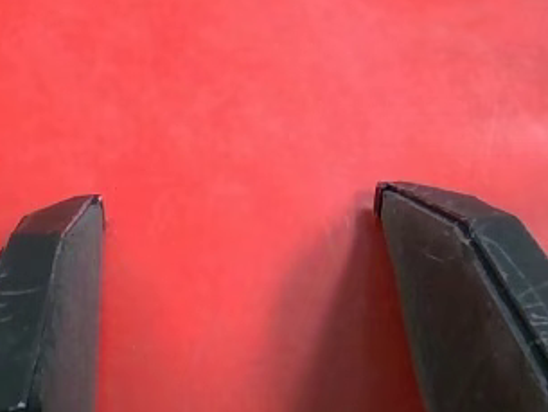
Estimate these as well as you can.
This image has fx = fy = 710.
Operator: The spot at [388, 47] farther than the spot at [35, 297] by?
Robot: 5.7 centimeters.
Operator: Estimate how far from the lens the spot at [194, 301] is.
Robot: 10.6 centimeters.
Operator: The paddle at [175, 184] — depth?
Robot: 11.3 centimeters.
Operator: What's the distance to the spot at [132, 193] from the camera position?
Robot: 11.2 centimeters.
Operator: distance camera the spot at [277, 182]
Robot: 11.5 centimeters.
